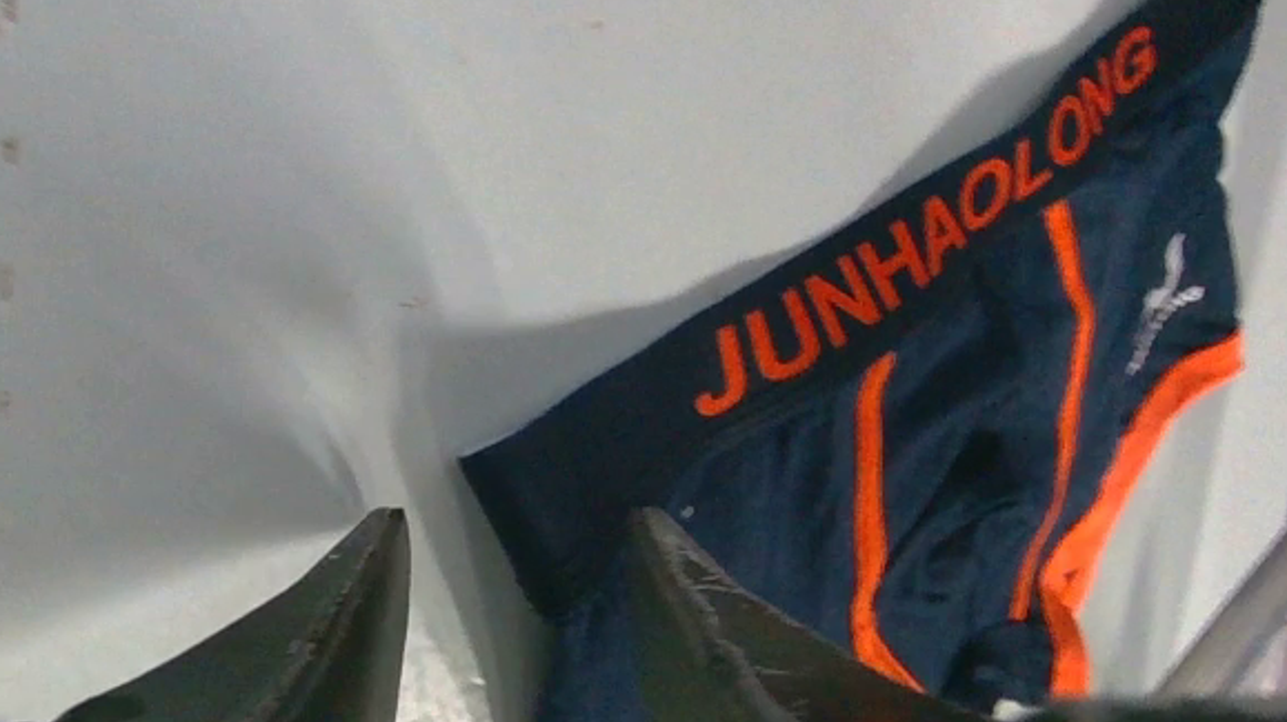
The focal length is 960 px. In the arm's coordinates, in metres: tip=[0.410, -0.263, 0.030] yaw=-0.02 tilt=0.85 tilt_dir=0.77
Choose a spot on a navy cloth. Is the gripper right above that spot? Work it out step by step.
Navy cloth: at (870, 425)
Spot straight below the gripper: (443, 493)
Offset right in the picture ~ 0.115 m
Offset up in the picture ~ -0.009 m (measured parallel to the ground, though from here the point appears above the landing spot)
Picture right, in the arm's axes = (cos(yaw), sin(yaw)) = (cos(-0.02), sin(-0.02)) = (1.000, -0.020)
Picture up, in the arm's axes = (-sin(yaw), cos(yaw)) = (0.020, 1.000)
Move = offset right * picture right + offset up * picture up = 0.115 * (1.000, -0.020) + (-0.009) * (0.020, 1.000) = (0.115, -0.011) m
Goal = tip + move = (0.410, -0.263) + (0.115, -0.011) = (0.525, -0.274) m
Length of the move = sqrt(0.115**2 + (-0.011)**2) = 0.116 m
Lined up (within 0.02 m)? 0.116 >= 0.02, so no
